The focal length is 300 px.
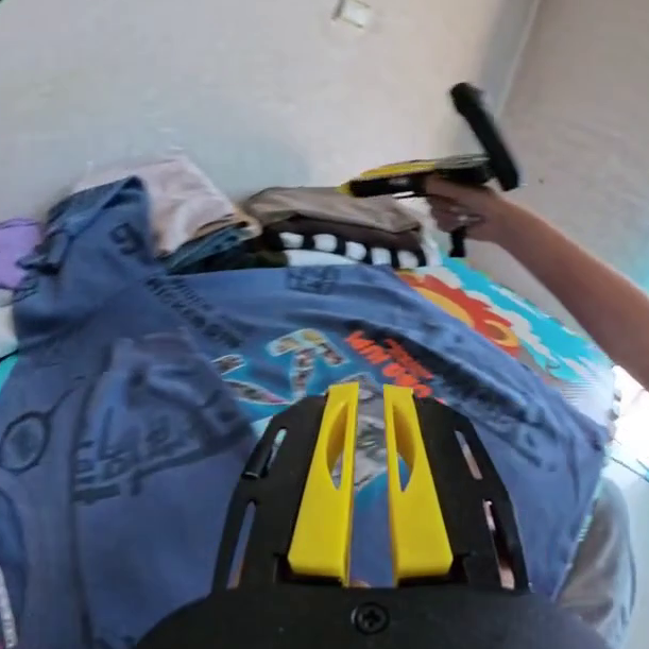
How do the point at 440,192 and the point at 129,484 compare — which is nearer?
the point at 129,484

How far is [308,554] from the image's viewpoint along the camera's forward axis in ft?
0.180

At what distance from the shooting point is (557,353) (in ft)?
1.792

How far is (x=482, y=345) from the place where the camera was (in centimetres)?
49.7

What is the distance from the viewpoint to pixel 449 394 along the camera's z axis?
15.28 inches

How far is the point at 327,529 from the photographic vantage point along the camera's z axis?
0.061 m

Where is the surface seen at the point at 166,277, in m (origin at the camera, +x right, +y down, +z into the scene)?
(-0.262, -0.084, 0.472)

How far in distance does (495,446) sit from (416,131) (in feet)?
4.411

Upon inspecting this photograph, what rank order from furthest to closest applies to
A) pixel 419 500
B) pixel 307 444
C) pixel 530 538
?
1. pixel 530 538
2. pixel 307 444
3. pixel 419 500

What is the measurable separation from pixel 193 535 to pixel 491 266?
6.306ft

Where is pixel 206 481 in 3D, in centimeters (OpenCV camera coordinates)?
(-12.0, 14.4, 25.6)

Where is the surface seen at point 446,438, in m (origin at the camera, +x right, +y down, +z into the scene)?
(0.037, 0.035, 0.083)

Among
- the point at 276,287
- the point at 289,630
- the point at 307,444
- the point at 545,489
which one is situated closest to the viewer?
the point at 289,630

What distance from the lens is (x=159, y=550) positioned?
194 millimetres

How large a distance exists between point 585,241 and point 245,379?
1.765m

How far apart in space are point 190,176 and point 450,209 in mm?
593

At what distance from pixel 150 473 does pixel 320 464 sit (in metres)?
0.268

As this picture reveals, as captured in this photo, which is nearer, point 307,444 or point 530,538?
point 307,444

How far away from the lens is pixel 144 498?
0.757ft

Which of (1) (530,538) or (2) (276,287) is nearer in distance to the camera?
(1) (530,538)

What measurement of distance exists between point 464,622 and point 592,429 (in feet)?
1.763

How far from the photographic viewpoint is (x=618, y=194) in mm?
988

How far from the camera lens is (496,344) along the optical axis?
20.72 inches
